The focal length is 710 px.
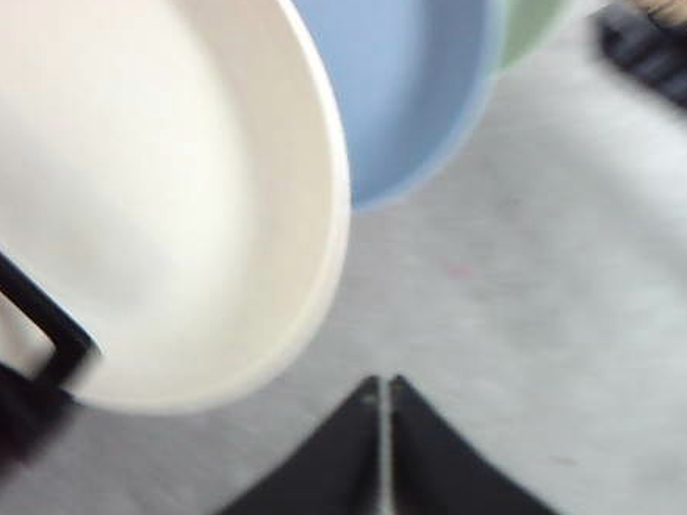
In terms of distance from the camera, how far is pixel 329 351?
15.35 inches

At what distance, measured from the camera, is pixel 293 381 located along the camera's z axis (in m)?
0.37

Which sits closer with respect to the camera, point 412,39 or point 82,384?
point 82,384

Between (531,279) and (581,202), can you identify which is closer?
(531,279)

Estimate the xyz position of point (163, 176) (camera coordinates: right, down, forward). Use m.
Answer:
(-0.066, -0.030, 0.265)

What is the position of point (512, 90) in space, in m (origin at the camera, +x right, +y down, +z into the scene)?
(0.140, -0.139, 0.583)

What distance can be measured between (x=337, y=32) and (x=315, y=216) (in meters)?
0.13

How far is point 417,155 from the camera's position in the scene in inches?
12.78

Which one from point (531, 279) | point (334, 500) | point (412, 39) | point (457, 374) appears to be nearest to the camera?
point (334, 500)

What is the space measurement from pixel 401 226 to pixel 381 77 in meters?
0.14

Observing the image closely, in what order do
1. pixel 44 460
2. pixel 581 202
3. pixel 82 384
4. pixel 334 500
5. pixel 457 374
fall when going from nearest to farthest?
pixel 334 500
pixel 82 384
pixel 44 460
pixel 457 374
pixel 581 202

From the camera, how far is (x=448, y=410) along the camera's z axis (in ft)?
1.35

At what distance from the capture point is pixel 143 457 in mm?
321

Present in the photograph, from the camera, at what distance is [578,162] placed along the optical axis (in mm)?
586

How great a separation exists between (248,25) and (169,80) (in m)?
0.04

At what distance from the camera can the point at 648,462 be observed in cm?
47.3

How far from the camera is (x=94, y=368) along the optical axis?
11.16 inches

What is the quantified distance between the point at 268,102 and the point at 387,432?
0.478 ft

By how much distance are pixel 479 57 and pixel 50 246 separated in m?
0.19

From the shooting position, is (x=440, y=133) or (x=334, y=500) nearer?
(x=334, y=500)

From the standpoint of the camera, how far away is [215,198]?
0.26 m

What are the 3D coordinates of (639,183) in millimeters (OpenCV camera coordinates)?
(262, -65, 617)

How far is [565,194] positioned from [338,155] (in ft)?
1.24
